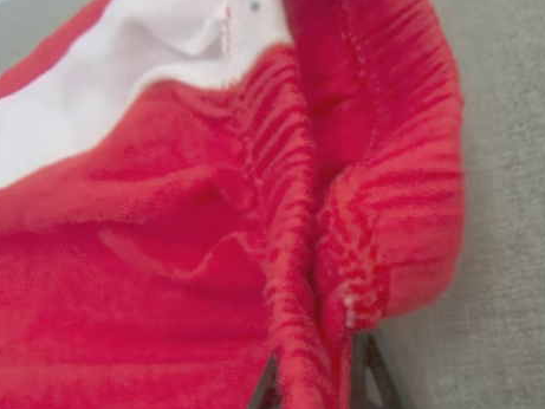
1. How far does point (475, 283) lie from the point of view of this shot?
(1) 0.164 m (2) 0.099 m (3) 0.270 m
2
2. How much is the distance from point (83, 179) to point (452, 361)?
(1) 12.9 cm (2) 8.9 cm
2
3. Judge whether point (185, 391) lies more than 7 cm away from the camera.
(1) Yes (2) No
1
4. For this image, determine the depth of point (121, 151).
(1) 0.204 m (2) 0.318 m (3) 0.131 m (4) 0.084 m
3
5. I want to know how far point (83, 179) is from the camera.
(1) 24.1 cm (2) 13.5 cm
2
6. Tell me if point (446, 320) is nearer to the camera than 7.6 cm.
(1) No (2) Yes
1
